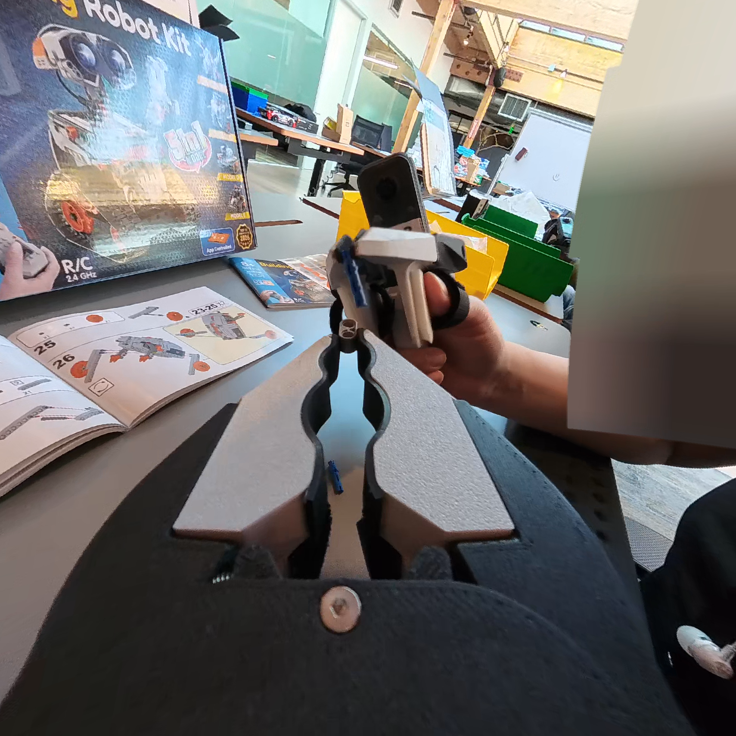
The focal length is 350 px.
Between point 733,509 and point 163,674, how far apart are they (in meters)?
0.339

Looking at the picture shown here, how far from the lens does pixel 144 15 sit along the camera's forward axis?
0.972 feet

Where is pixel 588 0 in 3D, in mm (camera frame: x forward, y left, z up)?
(4489, -2749, 4646)

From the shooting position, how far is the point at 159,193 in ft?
1.077

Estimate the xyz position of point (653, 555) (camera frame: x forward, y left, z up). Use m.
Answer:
(0.435, -0.339, -0.222)

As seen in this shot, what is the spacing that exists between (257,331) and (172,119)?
0.224 m

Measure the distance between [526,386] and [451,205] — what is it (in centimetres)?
188.2

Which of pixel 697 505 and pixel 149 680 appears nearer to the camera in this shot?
pixel 149 680

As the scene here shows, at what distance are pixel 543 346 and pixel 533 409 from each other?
34.4 cm

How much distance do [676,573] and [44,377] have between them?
1.439 ft

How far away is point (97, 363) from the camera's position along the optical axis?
23.5 cm

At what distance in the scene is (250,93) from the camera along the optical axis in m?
2.303

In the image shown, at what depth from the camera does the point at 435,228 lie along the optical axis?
0.698 m

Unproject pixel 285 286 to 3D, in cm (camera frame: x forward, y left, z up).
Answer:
(44.9, 11.0, 10.8)

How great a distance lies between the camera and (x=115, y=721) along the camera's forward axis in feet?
0.129

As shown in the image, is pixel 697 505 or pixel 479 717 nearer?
pixel 479 717

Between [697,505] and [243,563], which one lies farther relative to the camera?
[697,505]

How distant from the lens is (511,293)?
86.6 cm

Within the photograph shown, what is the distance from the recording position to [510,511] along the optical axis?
0.069m

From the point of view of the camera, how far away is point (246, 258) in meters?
0.474

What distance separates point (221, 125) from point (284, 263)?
0.180m
